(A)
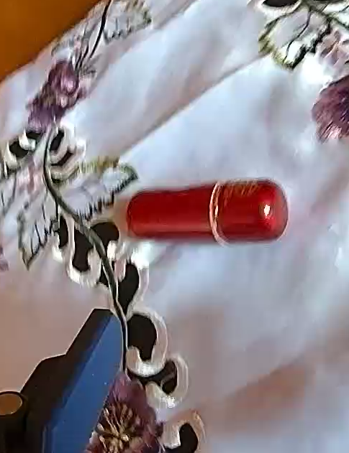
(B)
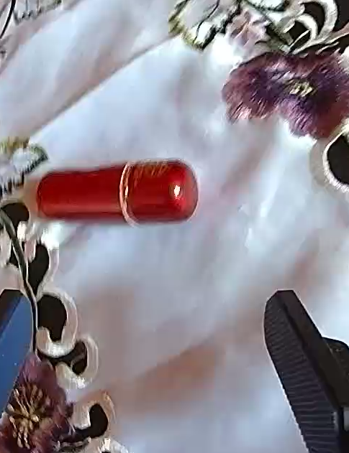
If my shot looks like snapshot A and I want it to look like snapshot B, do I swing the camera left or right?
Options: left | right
right
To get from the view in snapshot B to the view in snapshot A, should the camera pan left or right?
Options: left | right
left
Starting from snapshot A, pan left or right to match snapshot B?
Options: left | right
right
